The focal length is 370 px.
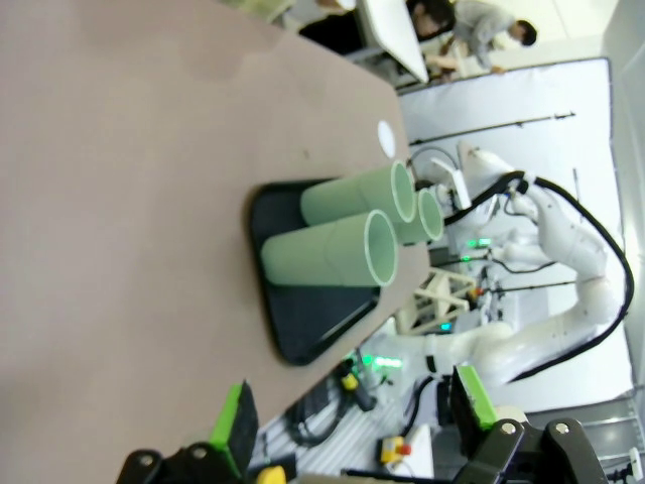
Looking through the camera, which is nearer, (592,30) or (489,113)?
(489,113)

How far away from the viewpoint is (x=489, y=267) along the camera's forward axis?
2.61 meters

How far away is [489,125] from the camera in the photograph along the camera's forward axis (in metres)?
2.60

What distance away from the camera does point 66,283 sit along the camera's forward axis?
0.26 m

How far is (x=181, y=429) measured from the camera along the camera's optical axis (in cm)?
33.9

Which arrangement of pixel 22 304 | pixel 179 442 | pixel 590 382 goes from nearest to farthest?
pixel 22 304 → pixel 179 442 → pixel 590 382

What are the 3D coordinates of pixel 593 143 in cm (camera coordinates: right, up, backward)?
(225.9, 87.8, -241.9)

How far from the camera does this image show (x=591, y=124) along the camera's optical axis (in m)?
2.34

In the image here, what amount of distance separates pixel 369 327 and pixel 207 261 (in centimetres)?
41.3

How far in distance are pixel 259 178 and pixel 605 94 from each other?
3.13 meters

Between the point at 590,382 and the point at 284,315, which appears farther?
the point at 590,382

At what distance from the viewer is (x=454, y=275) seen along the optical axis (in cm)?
217.7

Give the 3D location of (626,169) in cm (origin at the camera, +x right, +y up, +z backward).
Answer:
(329.4, 85.4, -297.1)

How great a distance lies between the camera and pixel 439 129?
274.7 cm

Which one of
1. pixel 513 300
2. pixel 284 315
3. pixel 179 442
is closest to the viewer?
pixel 179 442

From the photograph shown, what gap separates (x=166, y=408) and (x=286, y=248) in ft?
0.77

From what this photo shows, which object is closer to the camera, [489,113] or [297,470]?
[297,470]

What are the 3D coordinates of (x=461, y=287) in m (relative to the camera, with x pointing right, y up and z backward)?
(0.871, -0.252, -2.232)

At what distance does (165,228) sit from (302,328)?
26.2cm

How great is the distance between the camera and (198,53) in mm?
408

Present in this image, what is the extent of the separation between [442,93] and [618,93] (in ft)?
7.03

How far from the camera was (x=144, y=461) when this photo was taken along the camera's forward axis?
8.3 centimetres

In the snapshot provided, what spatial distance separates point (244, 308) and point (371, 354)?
2.185 feet
